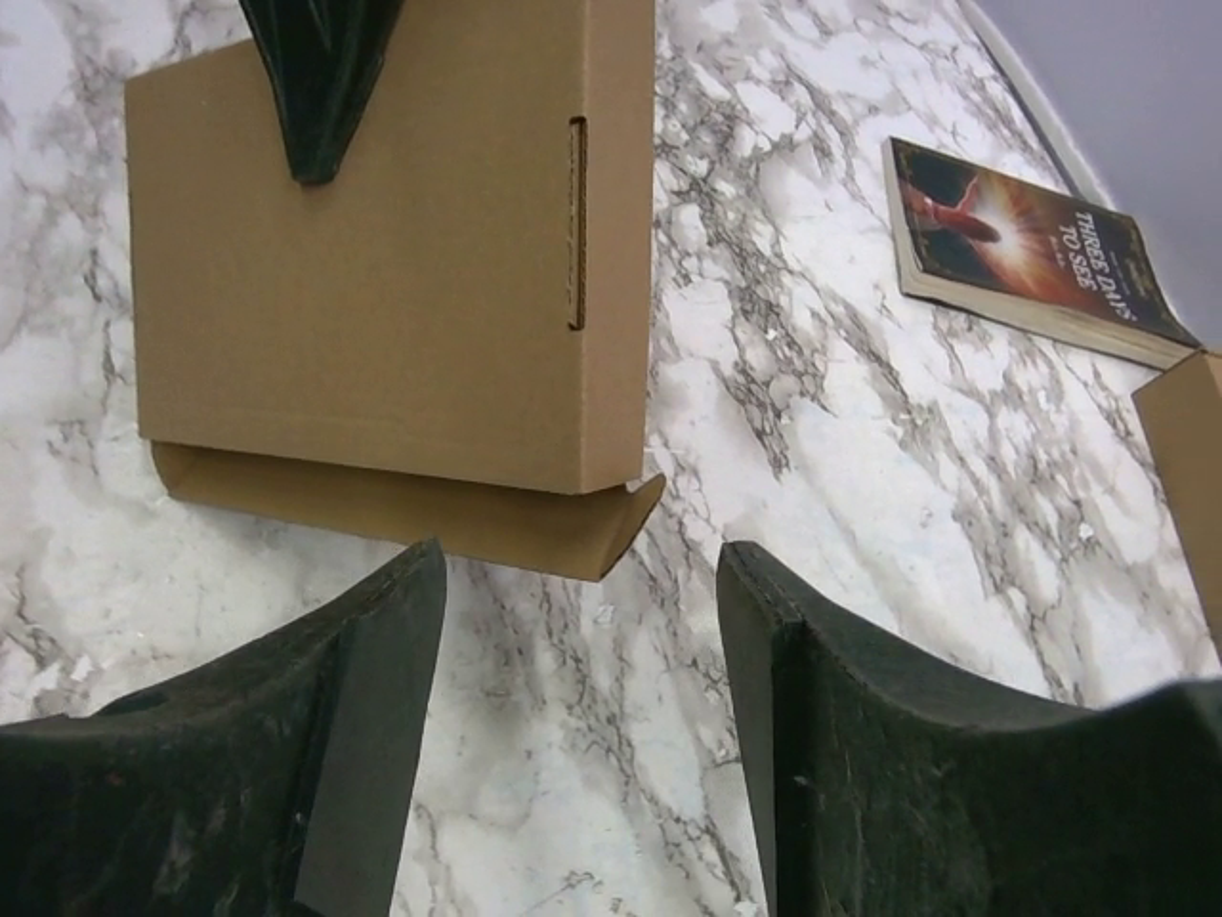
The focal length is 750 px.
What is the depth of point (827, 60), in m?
0.57
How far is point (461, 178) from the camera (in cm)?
19.5
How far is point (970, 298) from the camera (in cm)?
46.6
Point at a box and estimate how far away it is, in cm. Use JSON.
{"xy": [396, 352], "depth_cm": 21.3}
